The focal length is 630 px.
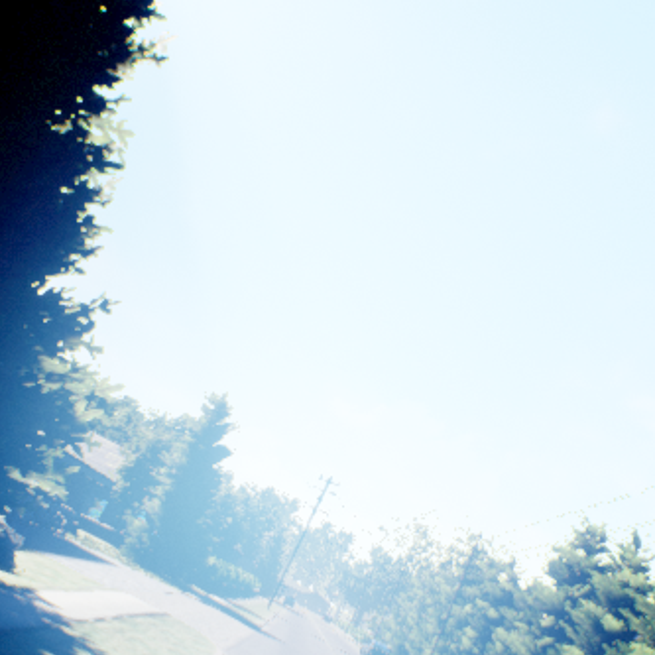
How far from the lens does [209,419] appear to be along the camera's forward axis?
34973mm

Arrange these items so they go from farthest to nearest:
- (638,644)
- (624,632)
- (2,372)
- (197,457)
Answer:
(197,457) > (624,632) > (638,644) > (2,372)

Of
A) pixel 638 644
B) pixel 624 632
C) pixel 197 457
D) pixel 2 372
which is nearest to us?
pixel 2 372

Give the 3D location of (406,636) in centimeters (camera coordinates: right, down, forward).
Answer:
(811, 3199, 6019)

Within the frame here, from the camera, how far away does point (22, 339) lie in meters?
11.1

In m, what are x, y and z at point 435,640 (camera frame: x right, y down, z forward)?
(7.68, 22.30, 41.39)

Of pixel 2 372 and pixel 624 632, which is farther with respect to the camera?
pixel 624 632

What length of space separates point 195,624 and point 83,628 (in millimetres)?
8358

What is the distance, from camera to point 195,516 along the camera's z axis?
106 ft

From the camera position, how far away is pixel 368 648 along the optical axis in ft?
147

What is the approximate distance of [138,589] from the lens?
62.6 ft

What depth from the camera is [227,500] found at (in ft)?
124

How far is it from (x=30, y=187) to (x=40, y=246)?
3.12 ft

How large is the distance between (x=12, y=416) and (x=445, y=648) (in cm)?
4295

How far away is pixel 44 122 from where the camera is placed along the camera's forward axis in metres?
9.97

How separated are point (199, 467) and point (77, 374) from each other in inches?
876

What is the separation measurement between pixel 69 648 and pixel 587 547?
3013 centimetres

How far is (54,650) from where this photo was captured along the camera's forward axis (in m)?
7.18

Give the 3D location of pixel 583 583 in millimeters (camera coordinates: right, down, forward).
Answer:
(13099, 13179, 30304)

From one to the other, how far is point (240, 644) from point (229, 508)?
21.3 m

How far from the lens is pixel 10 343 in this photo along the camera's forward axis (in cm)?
997

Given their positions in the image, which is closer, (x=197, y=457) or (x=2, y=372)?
(x=2, y=372)
